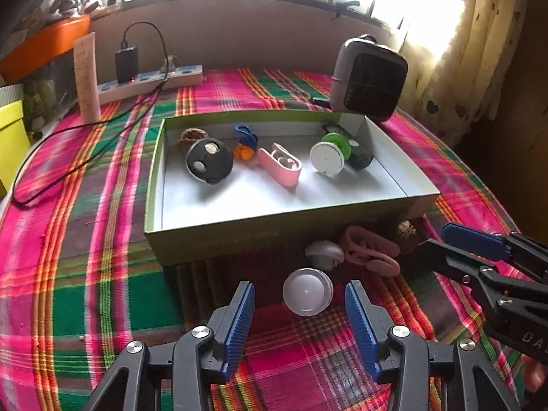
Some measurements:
Q1. After a top-bottom mirror of this image, would the pink clip sit in the left or right half?
A1. Right.

Q2. If this photo were rotated 180 degrees, which side of the black disc would the white knob be on: right or left?
A2. Left.

Q3. Suppose both were swapped for identical balls at the same spots. Which ball would appear larger, the green-white spool or the white knob?
A3. The white knob.

Q4. If you cropped inward from the right edge of this photo, which would be cut off first, the black disc or the white knob?
A4. The white knob.

Q5. Suppose scene points in front of the lens get negative z values. Which object's z is the minimum of the two, the white round cap at column 308, row 292 or the green-white spool?
A5. The green-white spool.

Q6. The walnut would end up on which side, right or left, if the picture were turned through 360°?
A6. Right.

